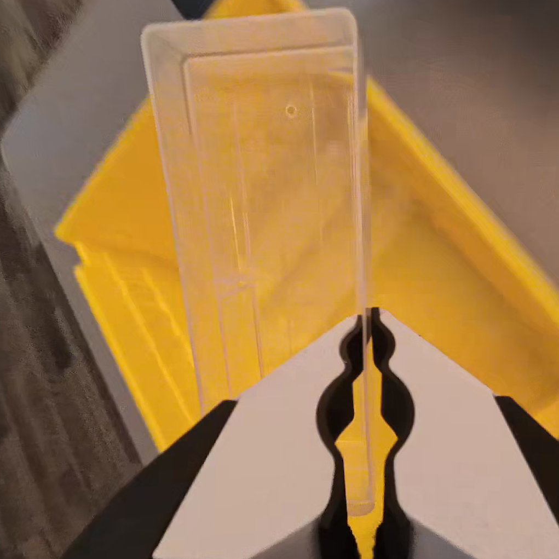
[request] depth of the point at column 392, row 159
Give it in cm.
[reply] 28.5
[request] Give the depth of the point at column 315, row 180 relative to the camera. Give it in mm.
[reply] 162
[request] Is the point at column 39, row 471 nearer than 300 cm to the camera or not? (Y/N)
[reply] Y.
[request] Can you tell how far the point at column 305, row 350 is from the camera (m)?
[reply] 0.112
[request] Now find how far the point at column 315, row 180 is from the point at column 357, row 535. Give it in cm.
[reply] 20.5
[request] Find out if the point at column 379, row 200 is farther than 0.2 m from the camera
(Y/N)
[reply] Y.
